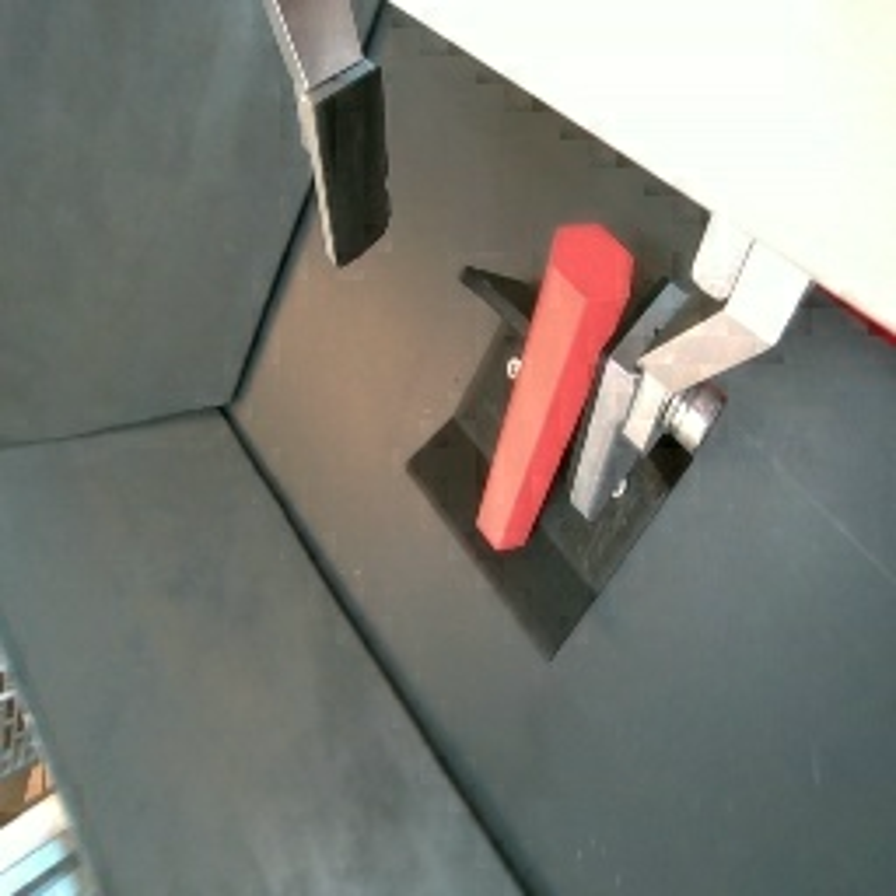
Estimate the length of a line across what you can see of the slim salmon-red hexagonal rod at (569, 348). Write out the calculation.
True span ≈ 15.1 cm
Edges: (514, 549), (602, 228)
Span in pixels = √((602 - 514)² + (549 - 228)²) = 333 px
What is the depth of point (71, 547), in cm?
42.7
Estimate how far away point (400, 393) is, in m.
0.375
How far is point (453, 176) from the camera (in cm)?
34.0
